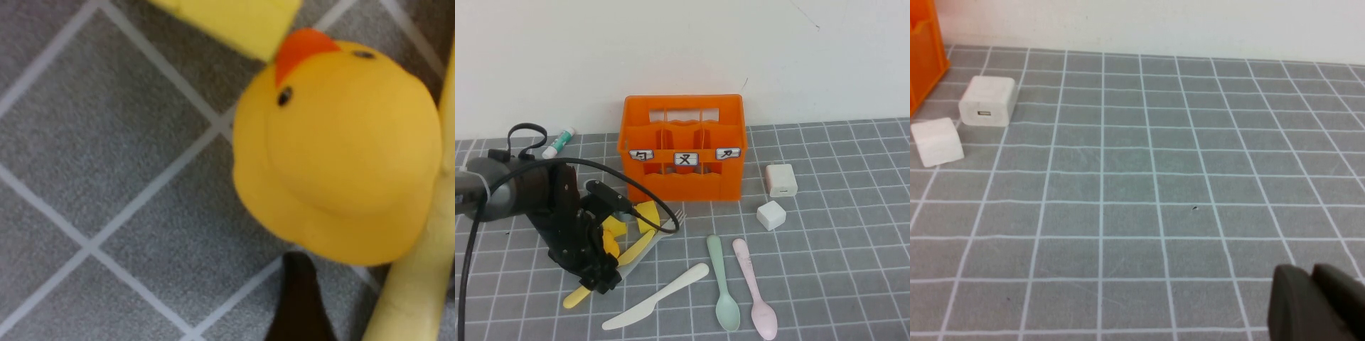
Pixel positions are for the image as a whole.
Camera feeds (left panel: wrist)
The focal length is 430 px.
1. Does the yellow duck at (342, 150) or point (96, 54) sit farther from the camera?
Point (96, 54) is further.
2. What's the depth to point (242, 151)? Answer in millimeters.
Roughly 91 mm from the viewpoint.
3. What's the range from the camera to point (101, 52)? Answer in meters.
Somewhere near 0.104 m.
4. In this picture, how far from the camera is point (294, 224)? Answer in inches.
I'd say 3.6 in.
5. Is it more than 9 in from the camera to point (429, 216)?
No.
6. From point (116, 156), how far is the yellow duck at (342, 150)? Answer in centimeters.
About 6.2 cm.
